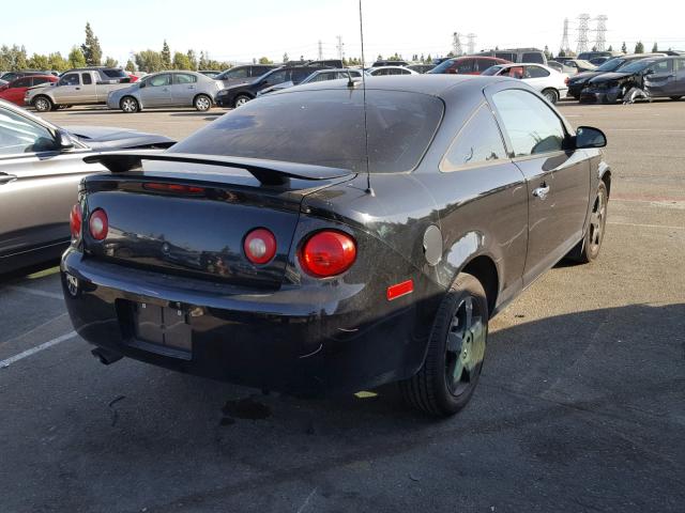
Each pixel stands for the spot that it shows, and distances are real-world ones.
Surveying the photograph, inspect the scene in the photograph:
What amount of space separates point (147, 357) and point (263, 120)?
1.52 metres

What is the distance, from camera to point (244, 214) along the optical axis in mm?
2660

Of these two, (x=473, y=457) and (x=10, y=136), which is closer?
(x=473, y=457)

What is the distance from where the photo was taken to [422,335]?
2918 millimetres

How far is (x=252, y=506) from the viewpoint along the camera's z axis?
260 centimetres

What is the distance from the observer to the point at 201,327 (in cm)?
269

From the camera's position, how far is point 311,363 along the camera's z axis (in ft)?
8.49

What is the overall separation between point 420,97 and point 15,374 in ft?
9.02

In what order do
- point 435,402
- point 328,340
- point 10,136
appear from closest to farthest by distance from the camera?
point 328,340
point 435,402
point 10,136

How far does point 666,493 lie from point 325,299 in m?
1.53

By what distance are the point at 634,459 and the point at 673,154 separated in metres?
9.85

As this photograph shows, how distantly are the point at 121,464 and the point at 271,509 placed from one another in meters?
0.76

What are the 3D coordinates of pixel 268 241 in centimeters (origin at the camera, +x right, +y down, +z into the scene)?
(-29, -6, 261)

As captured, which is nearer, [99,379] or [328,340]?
[328,340]

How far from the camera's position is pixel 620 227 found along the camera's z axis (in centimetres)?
689

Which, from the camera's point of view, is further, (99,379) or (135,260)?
(99,379)

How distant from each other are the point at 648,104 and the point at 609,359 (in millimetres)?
21879

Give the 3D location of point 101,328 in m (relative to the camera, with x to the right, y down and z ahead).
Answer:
(-1.08, 0.32, 3.02)

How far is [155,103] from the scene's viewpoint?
25.8 m

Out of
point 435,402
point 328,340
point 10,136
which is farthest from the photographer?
point 10,136

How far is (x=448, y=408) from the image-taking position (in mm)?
3164

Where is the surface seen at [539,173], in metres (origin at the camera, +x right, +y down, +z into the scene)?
(1.17, -0.49, 4.02)

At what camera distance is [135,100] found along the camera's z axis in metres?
25.8
